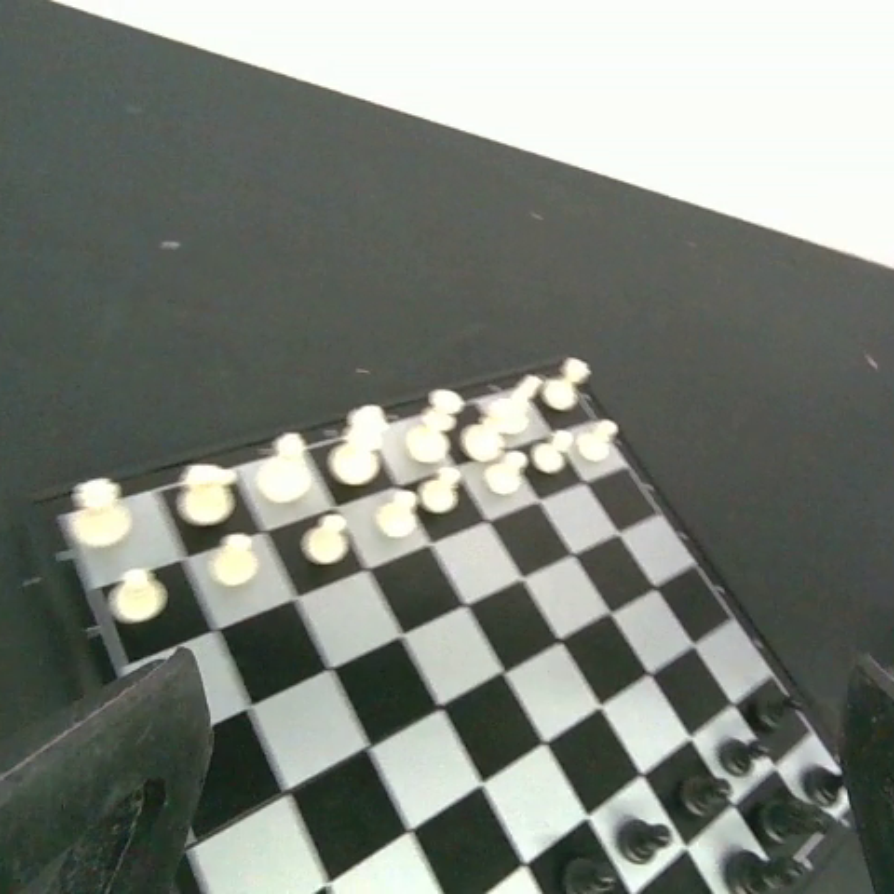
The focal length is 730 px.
the board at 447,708 distance from fingertips = 202 mm.
gripper tip distance to the glossy black pawn at 703,792 = 236 mm.
the small black pawn at 641,839 separation from fingertips = 215 mm.
